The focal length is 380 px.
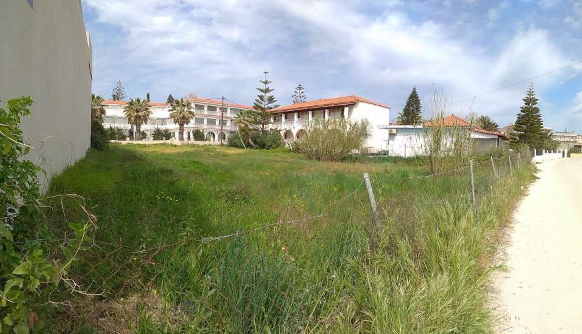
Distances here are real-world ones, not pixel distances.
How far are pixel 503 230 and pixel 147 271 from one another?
7.01 m

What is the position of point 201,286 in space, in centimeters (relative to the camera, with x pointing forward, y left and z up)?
(294, 70, -93)

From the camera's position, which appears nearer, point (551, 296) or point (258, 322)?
point (258, 322)

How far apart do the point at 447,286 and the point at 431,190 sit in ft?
13.9

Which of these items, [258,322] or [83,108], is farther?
[83,108]

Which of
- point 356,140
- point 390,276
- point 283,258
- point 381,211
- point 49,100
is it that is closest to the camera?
point 283,258

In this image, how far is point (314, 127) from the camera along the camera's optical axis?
30088 mm

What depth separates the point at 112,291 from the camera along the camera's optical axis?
3.03 meters

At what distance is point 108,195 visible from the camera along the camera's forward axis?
7182mm

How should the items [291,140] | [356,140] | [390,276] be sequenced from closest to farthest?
[390,276] < [356,140] < [291,140]

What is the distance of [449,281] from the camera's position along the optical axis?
3859 millimetres

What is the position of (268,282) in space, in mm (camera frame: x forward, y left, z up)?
(2780, 164, -851)

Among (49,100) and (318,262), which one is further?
(49,100)

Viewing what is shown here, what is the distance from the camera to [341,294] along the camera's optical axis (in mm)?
3235

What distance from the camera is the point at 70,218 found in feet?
16.5

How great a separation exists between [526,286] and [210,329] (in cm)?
409

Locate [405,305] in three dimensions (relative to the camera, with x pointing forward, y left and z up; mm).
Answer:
(3077, -940, -1135)

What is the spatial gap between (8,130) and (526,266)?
6.16 meters

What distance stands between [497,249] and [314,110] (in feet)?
155

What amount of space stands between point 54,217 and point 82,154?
1373 cm

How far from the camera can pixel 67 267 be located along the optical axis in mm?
1722

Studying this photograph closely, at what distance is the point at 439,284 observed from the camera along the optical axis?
3510 mm

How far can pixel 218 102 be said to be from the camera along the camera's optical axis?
2931 inches
